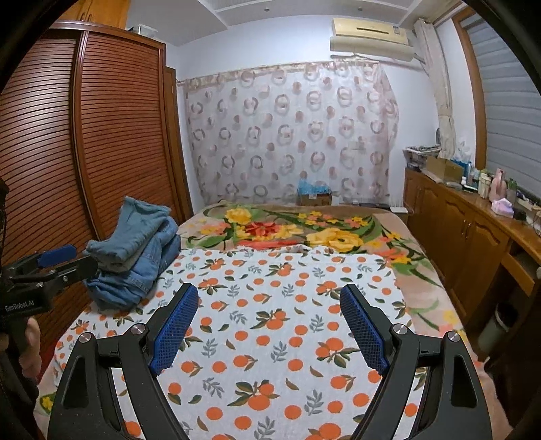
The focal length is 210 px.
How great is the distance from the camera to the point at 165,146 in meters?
1.205

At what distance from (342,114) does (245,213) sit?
134.8 centimetres

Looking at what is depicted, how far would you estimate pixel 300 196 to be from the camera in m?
1.953

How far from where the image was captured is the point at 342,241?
3.613 feet

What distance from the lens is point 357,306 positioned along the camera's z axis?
0.102 m

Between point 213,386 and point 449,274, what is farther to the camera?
point 449,274

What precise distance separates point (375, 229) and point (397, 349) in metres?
1.278

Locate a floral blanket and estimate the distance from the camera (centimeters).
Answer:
(304, 230), 124.8 centimeters

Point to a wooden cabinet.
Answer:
(473, 230)

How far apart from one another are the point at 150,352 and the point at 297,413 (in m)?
0.223

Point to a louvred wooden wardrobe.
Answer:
[84,152]

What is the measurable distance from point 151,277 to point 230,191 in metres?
1.989

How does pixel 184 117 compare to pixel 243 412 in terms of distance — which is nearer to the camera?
pixel 243 412

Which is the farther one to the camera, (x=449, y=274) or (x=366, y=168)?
(x=366, y=168)

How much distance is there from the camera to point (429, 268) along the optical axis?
0.724 metres

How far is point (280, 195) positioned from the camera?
2199mm

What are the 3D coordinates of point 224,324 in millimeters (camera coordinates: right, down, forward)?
(-74, 156, 335)

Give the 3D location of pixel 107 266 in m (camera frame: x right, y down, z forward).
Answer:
(-0.331, 0.069, 0.342)

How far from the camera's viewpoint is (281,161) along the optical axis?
2.053 m

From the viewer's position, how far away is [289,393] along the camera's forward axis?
0.217m
